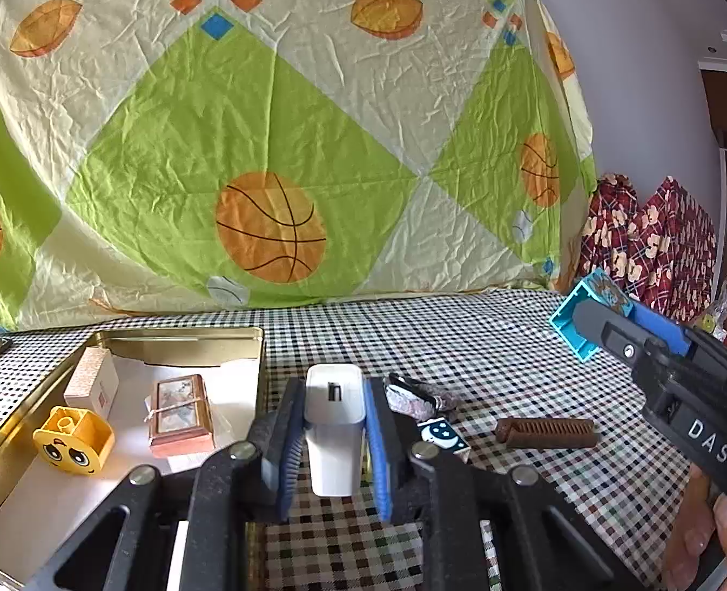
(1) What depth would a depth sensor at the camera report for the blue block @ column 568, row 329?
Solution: 0.151 metres
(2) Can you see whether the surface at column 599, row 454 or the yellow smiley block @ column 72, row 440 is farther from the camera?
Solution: the surface at column 599, row 454
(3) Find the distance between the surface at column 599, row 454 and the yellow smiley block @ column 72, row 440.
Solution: 0.403 metres
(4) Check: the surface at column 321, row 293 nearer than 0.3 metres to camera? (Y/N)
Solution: N
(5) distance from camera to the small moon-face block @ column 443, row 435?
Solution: 0.209 metres
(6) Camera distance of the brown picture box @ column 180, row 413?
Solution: 0.181 metres
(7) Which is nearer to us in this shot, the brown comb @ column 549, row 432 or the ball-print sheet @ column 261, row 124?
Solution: the brown comb
